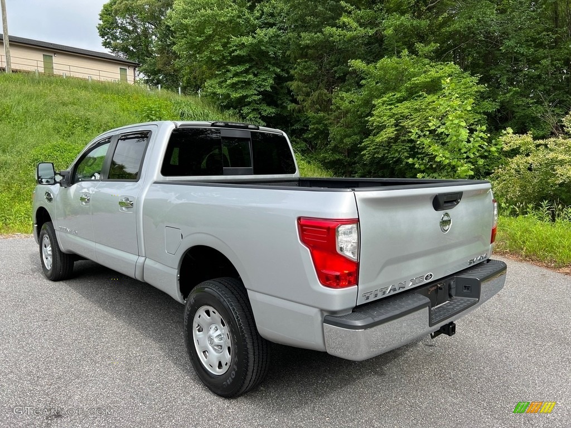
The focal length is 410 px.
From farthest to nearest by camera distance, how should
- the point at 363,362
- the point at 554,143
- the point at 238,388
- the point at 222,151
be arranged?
the point at 554,143 → the point at 222,151 → the point at 363,362 → the point at 238,388

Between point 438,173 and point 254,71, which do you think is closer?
point 438,173

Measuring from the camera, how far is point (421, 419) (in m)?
2.46

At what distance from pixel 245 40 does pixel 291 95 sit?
388 cm

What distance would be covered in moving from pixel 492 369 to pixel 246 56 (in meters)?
20.7

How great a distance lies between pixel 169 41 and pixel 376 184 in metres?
31.3

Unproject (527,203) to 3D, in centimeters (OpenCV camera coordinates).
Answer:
(539, -24, 906)

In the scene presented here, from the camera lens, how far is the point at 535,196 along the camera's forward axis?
8.95 metres

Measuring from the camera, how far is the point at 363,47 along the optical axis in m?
17.5

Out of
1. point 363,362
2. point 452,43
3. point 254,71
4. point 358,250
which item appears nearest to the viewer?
point 358,250

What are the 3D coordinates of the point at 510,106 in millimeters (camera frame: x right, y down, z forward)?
(8187, -3906, 14797)

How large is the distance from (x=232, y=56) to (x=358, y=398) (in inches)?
832

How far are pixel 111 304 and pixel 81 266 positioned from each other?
175 cm

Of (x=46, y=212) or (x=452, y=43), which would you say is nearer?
(x=46, y=212)

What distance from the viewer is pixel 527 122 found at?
14.8 meters

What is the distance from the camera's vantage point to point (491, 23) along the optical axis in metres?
14.9

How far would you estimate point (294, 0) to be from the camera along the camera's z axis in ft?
60.8

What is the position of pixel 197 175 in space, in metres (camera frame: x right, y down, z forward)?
(-0.81, -0.36, 3.73)

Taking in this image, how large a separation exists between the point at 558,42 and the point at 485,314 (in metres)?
15.4

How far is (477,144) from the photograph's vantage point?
309 inches

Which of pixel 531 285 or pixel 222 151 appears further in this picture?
pixel 531 285

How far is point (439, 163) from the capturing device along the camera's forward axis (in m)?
9.56

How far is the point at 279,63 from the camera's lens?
71.6 feet
